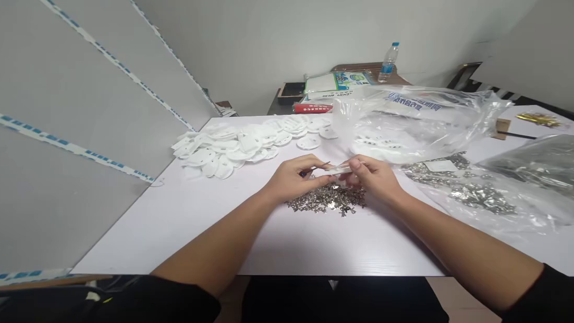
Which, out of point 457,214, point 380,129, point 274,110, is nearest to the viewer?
point 457,214

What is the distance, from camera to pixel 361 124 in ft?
1.593

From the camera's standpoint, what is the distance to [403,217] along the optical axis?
9.11 inches

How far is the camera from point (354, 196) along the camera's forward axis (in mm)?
323

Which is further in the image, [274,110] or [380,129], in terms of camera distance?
[274,110]

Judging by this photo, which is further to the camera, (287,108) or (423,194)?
(287,108)

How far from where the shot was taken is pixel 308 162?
0.260 meters

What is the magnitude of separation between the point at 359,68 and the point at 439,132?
3.087 feet

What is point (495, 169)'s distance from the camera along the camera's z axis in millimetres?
303

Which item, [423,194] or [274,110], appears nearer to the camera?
[423,194]

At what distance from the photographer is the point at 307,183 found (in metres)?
0.262

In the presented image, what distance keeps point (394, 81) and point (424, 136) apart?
2.624ft

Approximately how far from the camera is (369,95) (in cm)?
41.6

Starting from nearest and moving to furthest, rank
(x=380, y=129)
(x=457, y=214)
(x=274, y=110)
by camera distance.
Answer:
(x=457, y=214)
(x=380, y=129)
(x=274, y=110)

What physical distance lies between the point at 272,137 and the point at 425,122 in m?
0.422

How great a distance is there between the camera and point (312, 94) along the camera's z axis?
2.770 feet

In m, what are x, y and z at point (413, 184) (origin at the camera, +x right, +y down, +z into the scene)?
(0.272, 0.066, 0.320)

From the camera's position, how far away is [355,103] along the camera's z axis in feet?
0.948

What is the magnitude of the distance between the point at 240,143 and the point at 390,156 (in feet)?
1.243

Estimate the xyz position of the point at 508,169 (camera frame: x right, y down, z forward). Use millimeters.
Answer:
(469, 21, 285)

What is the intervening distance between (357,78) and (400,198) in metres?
1.033

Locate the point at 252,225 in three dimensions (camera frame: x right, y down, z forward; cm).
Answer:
(-5.1, 13.0, 26.2)

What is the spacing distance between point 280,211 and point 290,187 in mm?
102
